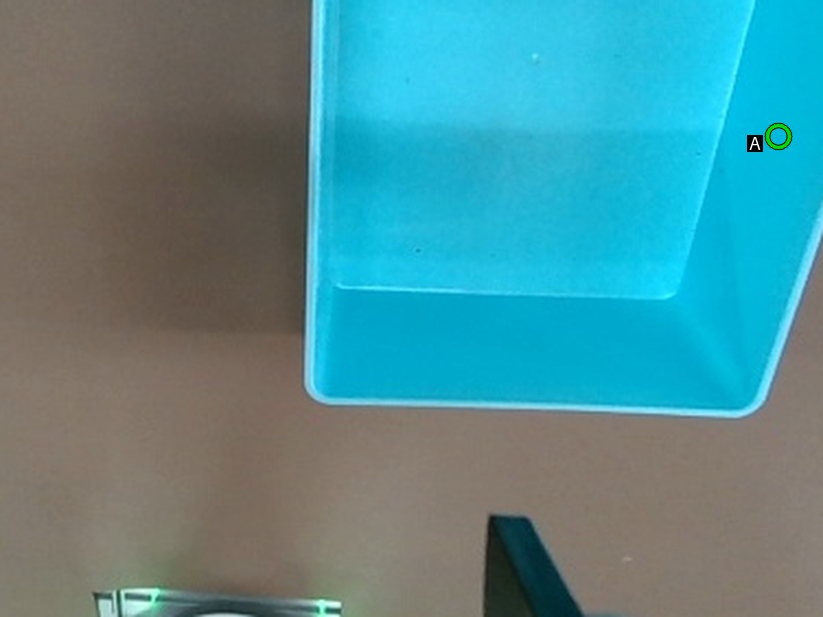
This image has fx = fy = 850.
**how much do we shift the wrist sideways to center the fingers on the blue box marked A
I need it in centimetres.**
About 25.3 centimetres right, I think.

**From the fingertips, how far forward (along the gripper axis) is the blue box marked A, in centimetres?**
About 26.7 centimetres, forward only.

